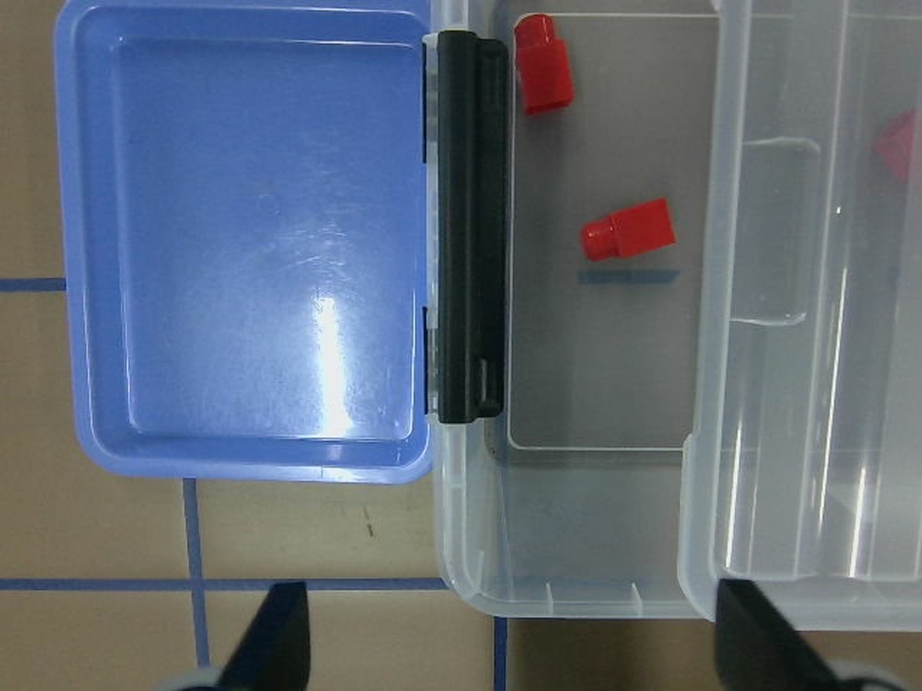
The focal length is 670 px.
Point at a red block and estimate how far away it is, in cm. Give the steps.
Pixel: (638, 229)
Edge pixels: (582, 246), (669, 220)
Size in pixels = √((669 - 582)² + (246 - 220)²) = 91 px
Physical size ≈ 5.8 cm
Depth = focal length × physical size / size in pixels = 670 × 5.8 / 91 = 42.7 cm
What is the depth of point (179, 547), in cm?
51.5
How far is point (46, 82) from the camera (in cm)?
46.3
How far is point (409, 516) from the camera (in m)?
0.509
